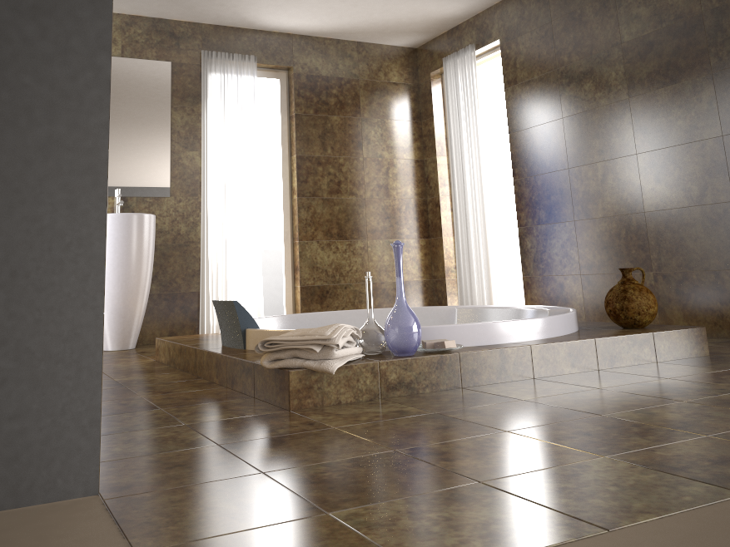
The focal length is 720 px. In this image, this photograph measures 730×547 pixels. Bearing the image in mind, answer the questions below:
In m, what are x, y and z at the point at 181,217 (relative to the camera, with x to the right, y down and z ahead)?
(-1.39, -0.42, 5.49)

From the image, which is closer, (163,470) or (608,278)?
(163,470)

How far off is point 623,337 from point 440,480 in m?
1.82

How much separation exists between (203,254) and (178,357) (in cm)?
188

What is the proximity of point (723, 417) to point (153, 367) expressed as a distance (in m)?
2.71

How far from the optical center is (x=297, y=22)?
5677 millimetres

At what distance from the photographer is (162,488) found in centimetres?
161

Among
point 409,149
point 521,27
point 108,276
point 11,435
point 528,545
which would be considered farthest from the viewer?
point 409,149

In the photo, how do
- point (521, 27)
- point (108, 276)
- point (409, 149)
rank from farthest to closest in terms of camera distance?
point (409, 149)
point (521, 27)
point (108, 276)

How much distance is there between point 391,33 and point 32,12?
4917mm

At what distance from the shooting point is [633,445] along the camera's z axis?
5.94 ft

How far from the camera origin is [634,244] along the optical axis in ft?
14.8

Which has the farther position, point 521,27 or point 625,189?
point 521,27

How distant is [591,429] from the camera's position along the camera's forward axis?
200cm

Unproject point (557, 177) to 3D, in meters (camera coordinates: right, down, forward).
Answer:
(1.35, -0.67, 5.05)

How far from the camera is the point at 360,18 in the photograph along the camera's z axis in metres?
5.66

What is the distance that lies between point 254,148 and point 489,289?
2.15 meters

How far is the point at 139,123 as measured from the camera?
17.5ft

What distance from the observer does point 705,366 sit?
3053 mm

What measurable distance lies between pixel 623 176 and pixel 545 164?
2.33ft

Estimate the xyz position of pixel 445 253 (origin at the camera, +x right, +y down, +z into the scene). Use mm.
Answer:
(698, -178, 6361)

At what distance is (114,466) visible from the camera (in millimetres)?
1807
